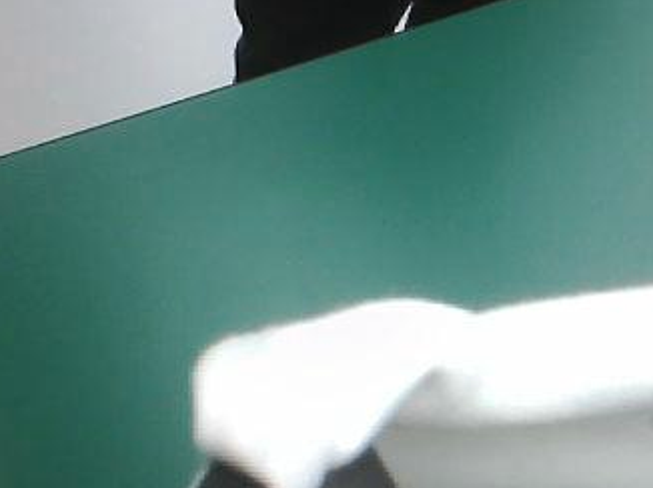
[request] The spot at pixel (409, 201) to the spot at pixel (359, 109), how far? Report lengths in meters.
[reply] 0.081
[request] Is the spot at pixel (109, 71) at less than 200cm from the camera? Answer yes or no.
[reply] yes
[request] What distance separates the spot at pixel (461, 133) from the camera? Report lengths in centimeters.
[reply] 63.7
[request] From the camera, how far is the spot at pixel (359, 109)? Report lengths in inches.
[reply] 25.7
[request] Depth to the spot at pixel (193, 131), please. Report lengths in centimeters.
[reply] 65.1
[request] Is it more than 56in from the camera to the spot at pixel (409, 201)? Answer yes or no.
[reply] no
